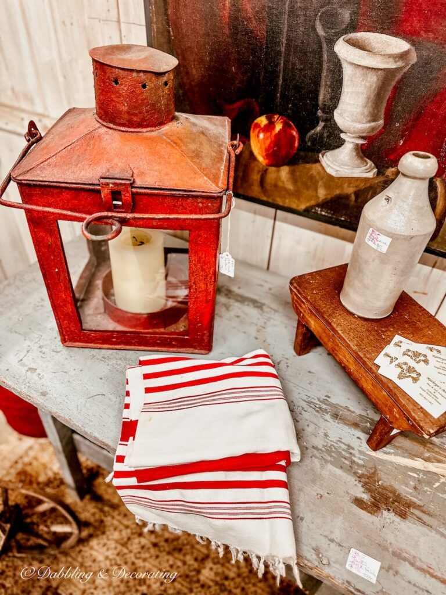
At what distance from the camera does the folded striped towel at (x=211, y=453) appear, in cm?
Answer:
Around 65.5 centimetres.
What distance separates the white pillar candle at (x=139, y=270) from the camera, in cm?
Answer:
Around 78.9 centimetres.
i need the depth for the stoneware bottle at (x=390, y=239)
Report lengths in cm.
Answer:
Around 66.6 centimetres.
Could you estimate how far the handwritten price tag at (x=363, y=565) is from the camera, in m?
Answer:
Around 0.618 metres.
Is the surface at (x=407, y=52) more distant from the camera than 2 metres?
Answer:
No.
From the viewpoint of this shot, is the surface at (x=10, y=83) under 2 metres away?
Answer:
Yes.
